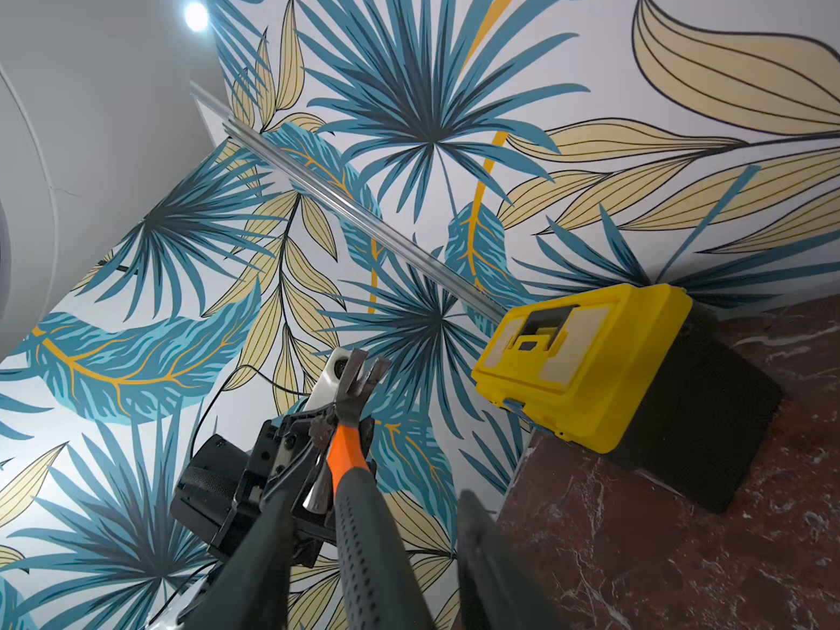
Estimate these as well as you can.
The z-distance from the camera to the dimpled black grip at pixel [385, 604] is 6 centimeters.
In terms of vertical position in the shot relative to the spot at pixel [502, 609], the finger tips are further up.
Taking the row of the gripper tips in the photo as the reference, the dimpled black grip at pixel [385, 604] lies below it.
